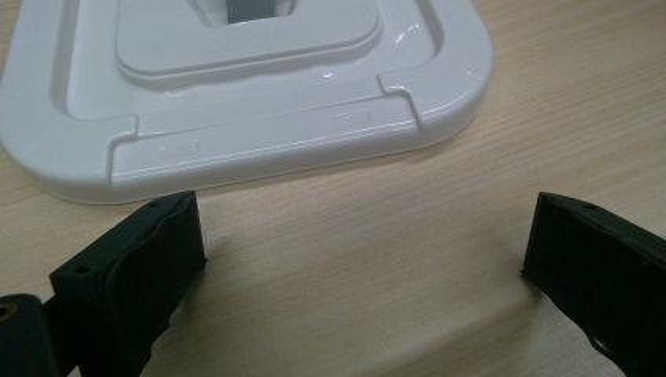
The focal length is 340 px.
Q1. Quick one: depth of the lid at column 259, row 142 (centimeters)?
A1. About 10.4 centimeters.

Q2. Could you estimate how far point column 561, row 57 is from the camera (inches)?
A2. About 5.3 inches.

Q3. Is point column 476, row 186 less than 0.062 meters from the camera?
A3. No.

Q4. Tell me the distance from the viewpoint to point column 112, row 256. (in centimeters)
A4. About 6.1 centimeters.

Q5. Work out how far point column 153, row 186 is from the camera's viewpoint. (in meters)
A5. About 0.103 meters.

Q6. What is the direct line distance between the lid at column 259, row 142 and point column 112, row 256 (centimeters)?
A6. About 5.4 centimeters.

